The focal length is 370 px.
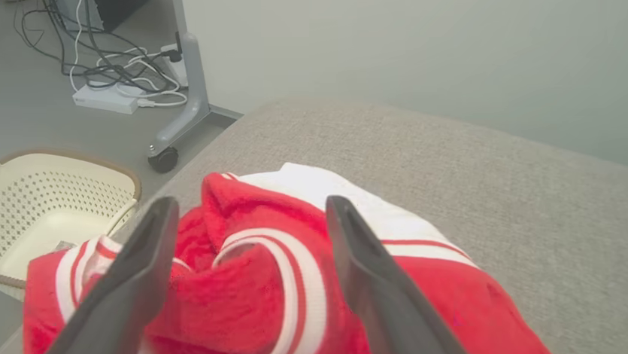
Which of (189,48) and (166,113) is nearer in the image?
(189,48)

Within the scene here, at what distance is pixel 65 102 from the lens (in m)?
1.008

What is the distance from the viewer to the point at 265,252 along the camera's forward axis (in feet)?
0.371

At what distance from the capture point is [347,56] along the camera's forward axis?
618 millimetres

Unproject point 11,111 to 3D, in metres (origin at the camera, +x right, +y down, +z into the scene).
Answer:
(-0.897, -0.198, 0.975)

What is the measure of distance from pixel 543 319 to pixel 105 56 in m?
1.335

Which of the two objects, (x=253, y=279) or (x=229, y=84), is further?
(x=229, y=84)

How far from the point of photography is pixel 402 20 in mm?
549

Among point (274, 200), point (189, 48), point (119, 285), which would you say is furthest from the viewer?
point (189, 48)

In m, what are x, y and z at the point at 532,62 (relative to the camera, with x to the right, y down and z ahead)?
(0.282, -0.148, 0.519)

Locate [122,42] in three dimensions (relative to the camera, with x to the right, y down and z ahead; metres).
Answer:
(-0.709, -0.500, 1.284)

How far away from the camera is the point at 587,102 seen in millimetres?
523

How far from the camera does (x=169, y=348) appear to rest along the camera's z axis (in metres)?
0.102

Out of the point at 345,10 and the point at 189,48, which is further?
the point at 189,48

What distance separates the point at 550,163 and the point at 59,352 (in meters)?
0.306

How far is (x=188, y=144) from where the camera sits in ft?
2.680

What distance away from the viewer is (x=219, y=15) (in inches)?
26.30

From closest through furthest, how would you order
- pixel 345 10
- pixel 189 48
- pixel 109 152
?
pixel 345 10 < pixel 189 48 < pixel 109 152

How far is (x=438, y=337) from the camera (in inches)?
2.60

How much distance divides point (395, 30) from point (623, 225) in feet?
1.352

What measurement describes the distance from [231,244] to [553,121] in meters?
0.570

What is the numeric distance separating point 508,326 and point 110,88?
1.171 m

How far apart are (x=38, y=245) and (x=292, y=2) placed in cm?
62.6
